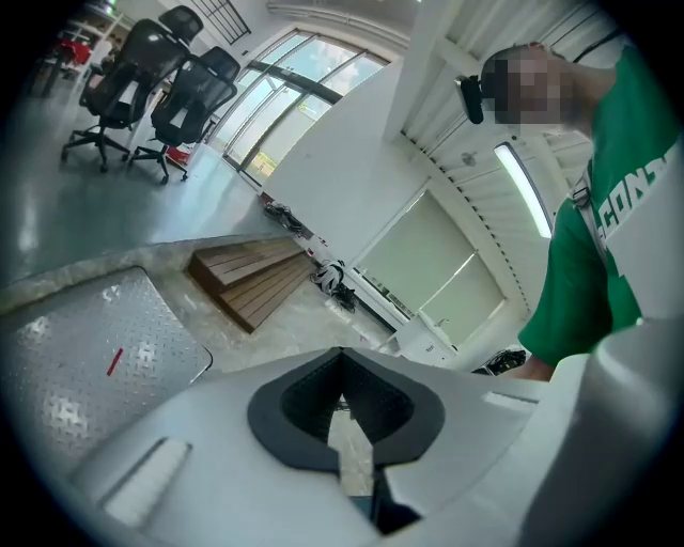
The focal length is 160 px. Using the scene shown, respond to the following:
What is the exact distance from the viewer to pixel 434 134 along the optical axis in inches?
69.62

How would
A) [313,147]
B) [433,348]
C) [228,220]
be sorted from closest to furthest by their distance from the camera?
[228,220], [433,348], [313,147]

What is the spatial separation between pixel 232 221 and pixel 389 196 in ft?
8.14

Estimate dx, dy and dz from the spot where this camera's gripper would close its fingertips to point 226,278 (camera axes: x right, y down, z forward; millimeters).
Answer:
(-797, 11, 862)

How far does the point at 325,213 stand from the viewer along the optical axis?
2.84m

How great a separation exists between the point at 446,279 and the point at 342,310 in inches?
94.14

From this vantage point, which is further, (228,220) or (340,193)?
(340,193)

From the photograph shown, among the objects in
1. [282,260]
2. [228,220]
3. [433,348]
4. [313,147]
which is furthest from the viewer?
[313,147]

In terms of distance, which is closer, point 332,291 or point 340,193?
point 332,291

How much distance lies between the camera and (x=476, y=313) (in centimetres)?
323.3

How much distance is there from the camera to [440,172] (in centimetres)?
240.7

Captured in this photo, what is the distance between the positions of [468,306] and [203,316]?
4.60m

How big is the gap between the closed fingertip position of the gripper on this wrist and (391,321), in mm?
3391

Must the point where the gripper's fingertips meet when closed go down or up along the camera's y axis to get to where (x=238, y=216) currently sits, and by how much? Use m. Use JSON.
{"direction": "up", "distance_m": 0.637}

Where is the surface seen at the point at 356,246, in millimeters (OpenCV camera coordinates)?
(279, -420, 2956)

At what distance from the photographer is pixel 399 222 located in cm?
294.9

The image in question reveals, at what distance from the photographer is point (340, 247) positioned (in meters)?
2.98

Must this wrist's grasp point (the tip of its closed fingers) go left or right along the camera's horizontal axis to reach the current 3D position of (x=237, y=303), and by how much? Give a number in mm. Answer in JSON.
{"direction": "left", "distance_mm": 734}

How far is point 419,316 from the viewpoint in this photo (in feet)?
7.98

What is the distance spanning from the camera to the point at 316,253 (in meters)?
2.89

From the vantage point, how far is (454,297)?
10.474ft

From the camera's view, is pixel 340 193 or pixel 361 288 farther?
pixel 361 288

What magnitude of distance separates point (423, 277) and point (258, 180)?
13.593 feet

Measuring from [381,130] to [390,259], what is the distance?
245.9 centimetres

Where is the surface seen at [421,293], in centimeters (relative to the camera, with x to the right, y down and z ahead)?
(172.2, 52.4, 324.2)

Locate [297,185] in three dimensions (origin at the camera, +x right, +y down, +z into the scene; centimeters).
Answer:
(-80.7, -154.9, 274.6)

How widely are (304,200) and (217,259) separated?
215.3 centimetres
